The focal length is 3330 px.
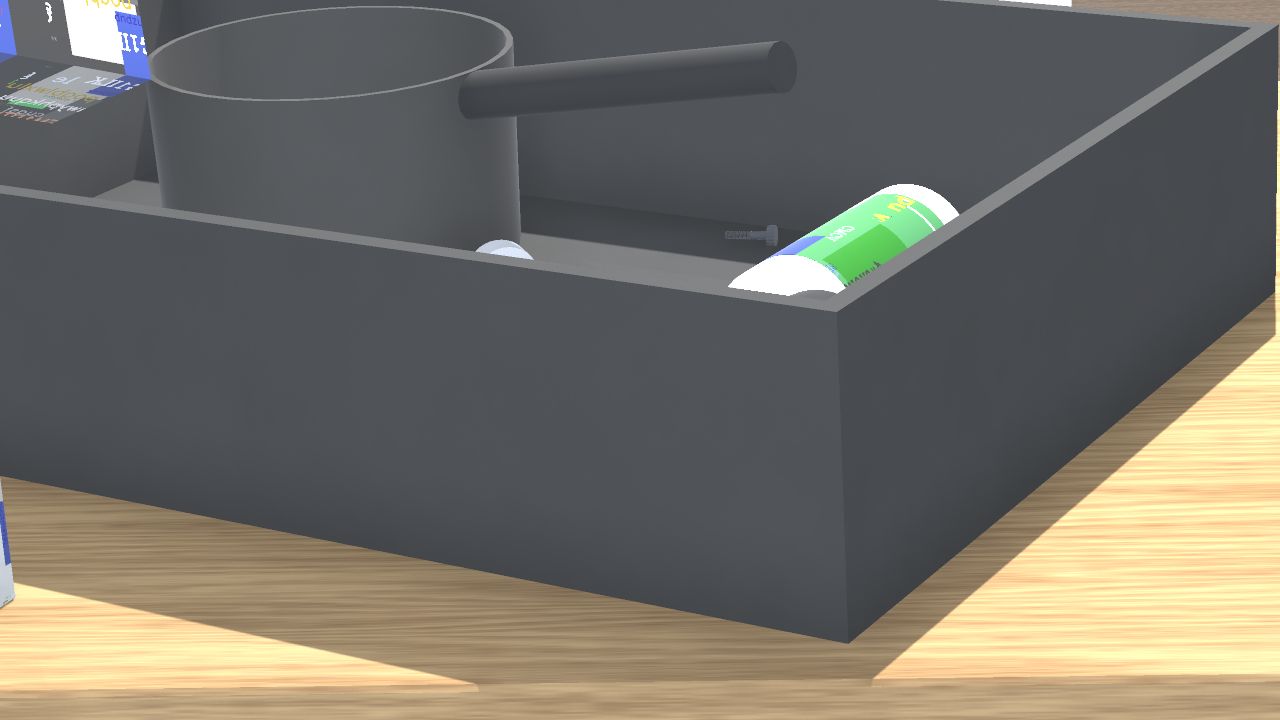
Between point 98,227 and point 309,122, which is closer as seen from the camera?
point 98,227

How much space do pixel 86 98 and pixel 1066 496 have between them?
0.514m

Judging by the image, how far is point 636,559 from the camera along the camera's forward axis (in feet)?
3.844

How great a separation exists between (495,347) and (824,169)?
0.403 m

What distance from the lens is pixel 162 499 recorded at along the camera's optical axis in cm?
128.4

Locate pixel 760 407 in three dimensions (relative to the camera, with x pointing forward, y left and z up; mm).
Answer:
(1123, -41, -16)

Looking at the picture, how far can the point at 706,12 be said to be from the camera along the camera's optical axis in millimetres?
1550

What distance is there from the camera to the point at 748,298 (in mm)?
1112

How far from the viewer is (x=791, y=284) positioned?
1.325 m

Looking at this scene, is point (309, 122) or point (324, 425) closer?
point (324, 425)

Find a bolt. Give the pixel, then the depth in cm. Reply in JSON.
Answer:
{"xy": [756, 235], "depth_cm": 154.1}

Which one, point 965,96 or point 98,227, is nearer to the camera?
point 98,227

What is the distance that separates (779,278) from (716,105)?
25.2 centimetres

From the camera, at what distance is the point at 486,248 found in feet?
4.813

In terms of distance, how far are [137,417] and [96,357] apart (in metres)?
0.028

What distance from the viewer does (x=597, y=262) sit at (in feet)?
5.030

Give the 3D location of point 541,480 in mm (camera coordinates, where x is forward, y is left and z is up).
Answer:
(1183, 35, -43)

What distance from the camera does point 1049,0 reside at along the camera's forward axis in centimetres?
471.8
